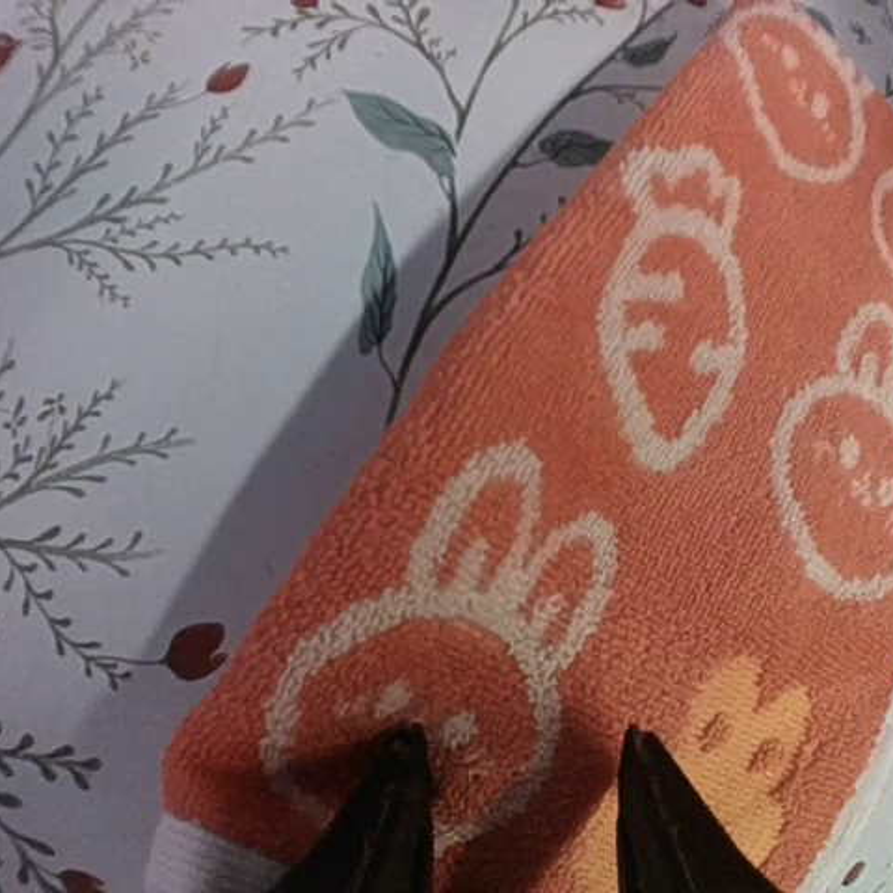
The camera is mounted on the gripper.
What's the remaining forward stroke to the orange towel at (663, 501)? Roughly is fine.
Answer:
3 cm.
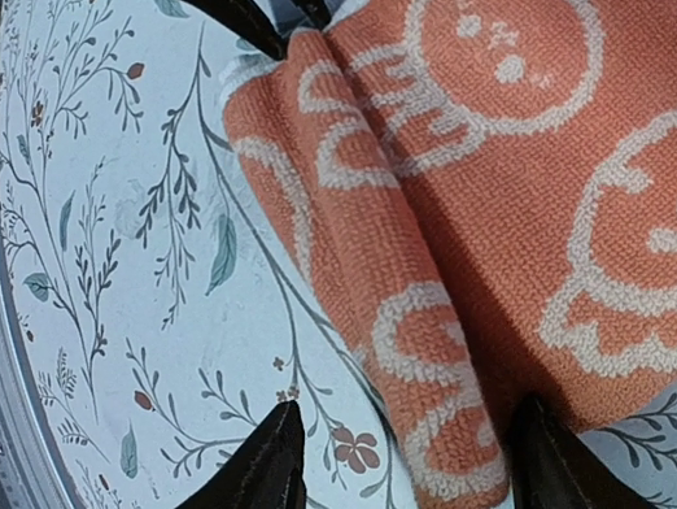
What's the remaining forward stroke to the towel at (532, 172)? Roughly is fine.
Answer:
2 cm.
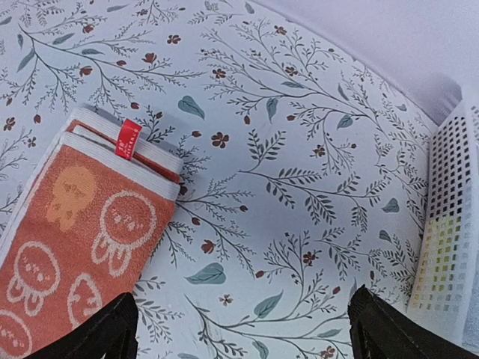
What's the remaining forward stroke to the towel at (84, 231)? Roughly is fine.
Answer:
8 cm.
